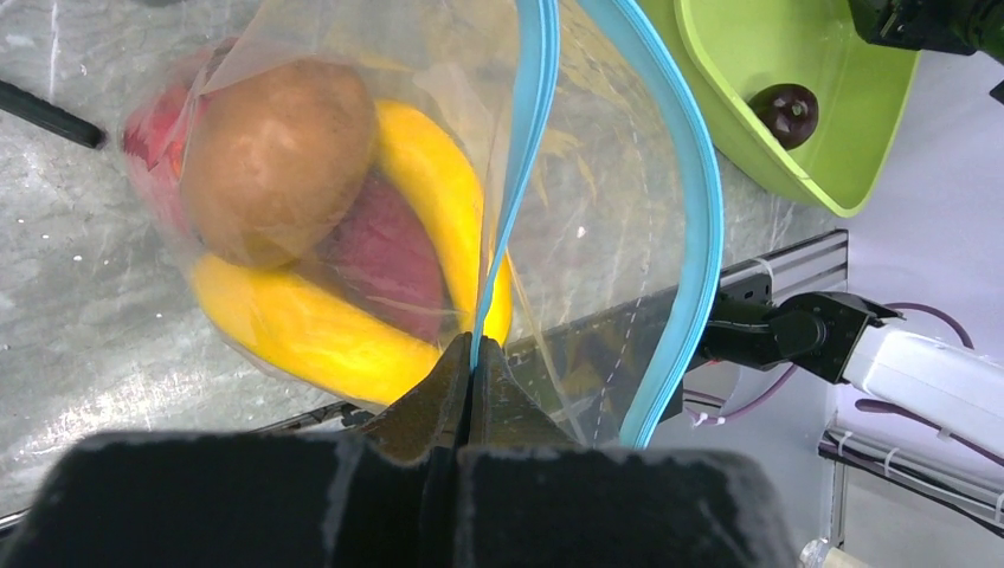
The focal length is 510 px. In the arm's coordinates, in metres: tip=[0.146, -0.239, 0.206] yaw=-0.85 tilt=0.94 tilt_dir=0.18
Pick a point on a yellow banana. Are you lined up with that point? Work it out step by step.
Yellow banana: at (296, 331)
Spot straight below the gripper: (372, 306)
Offset right in the picture ≈ -0.031 m
Offset up in the picture ≈ -0.009 m
Picture right, in the arm's axes = (cos(yaw), sin(yaw)) = (cos(-0.85), sin(-0.85)) = (0.660, -0.751)
Picture up, in the arm's axes = (-sin(yaw), cos(yaw)) = (0.751, 0.660)
Move = offset right × picture right + offset up × picture up = -0.031 × (0.660, -0.751) + (-0.009) × (0.751, 0.660) = (-0.027, 0.017) m
Goal = tip + move = (0.146, -0.239) + (-0.027, 0.017) = (0.119, -0.222) m
Length of the move = √((-0.027)² + 0.017²) = 0.032 m
Lined up (within 0.02 m)? 0.032 ≥ 0.02, so no
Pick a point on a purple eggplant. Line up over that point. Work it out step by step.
Purple eggplant: at (379, 256)
Spot straight below the gripper: (372, 306)
Offset right in the picture ≈ 0.005 m
Offset up in the picture ≈ 0.021 m
Picture right, in the arm's axes = (cos(yaw), sin(yaw)) = (cos(-0.85), sin(-0.85)) = (0.660, -0.751)
Picture up, in the arm's axes = (-sin(yaw), cos(yaw)) = (0.751, 0.660)
Move = offset right × picture right + offset up × picture up = 0.005 × (0.660, -0.751) + 0.021 × (0.751, 0.660) = (0.019, 0.010) m
Goal = tip + move = (0.146, -0.239) + (0.019, 0.010) = (0.165, -0.229) m
Length of the move = √(0.019² + 0.010²) = 0.021 m
Lined up to begin with (within 0.02 m)? 0.021 ≥ 0.02, so no
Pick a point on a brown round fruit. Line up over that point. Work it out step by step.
Brown round fruit: at (278, 160)
Spot straight below the gripper: (372, 306)
Offset right in the picture ≈ -0.039 m
Offset up in the picture ≈ 0.057 m
Picture right, in the arm's axes = (cos(yaw), sin(yaw)) = (cos(-0.85), sin(-0.85)) = (0.660, -0.751)
Picture up, in the arm's axes = (-sin(yaw), cos(yaw)) = (0.751, 0.660)
Move = offset right × picture right + offset up × picture up = -0.039 × (0.660, -0.751) + 0.057 × (0.751, 0.660) = (0.017, 0.067) m
Goal = tip + move = (0.146, -0.239) + (0.017, 0.067) = (0.163, -0.172) m
Length of the move = √(0.017² + 0.067²) = 0.069 m
Lined up to begin with (within 0.02 m)? 0.069 ≥ 0.02, so no
